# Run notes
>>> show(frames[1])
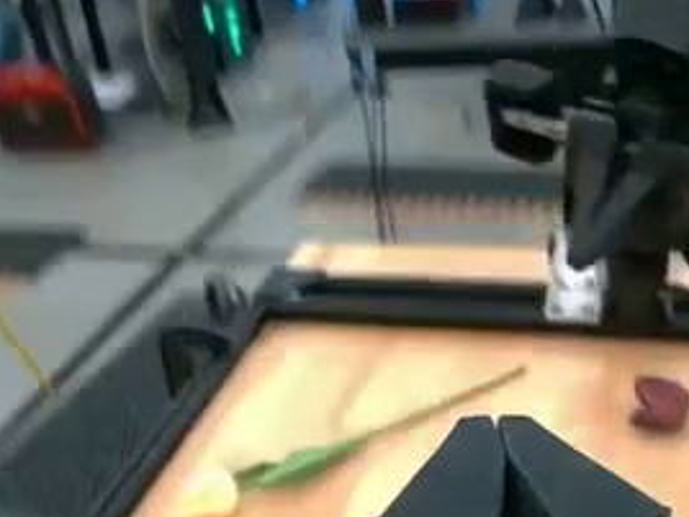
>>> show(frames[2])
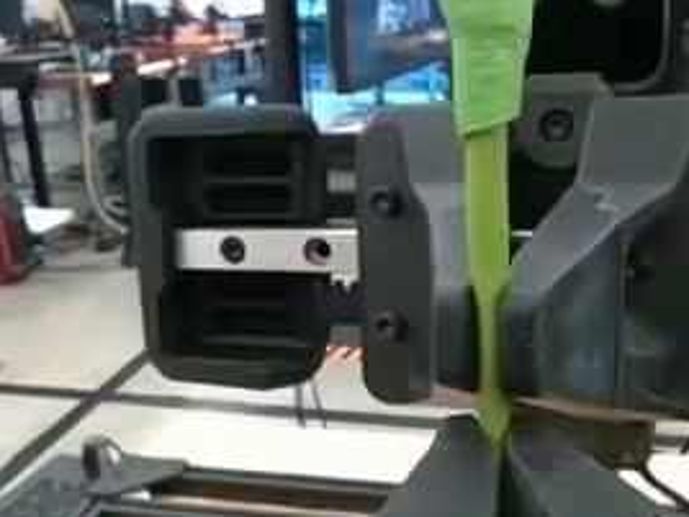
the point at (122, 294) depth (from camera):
3830 millimeters
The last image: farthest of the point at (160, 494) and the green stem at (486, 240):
the point at (160, 494)
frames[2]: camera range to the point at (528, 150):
170 millimeters
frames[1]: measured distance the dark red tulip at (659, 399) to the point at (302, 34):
5391 millimeters
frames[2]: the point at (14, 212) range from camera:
4034 millimeters
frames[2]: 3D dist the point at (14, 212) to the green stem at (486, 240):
4233 millimeters
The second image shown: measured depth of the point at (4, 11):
4255 millimeters
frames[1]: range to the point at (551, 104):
466 millimeters
